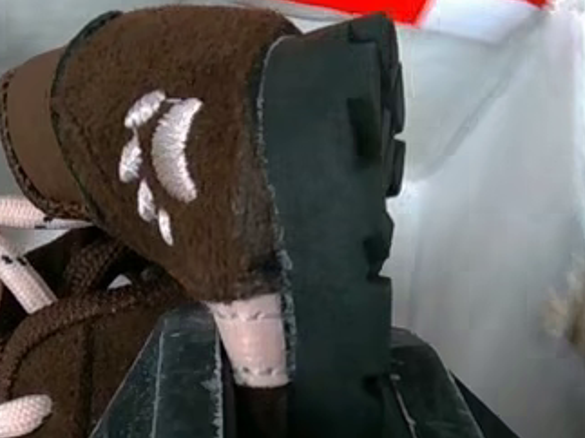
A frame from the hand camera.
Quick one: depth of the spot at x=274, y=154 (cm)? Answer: 7.2 centimeters, roughly.
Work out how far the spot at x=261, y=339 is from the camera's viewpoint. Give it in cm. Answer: 7.2 centimeters.
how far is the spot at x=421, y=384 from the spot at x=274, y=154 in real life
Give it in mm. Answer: About 28 millimeters.
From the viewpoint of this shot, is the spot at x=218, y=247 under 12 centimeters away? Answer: yep
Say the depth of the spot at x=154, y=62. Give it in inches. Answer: Around 3.3 inches.
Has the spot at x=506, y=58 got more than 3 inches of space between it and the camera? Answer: yep
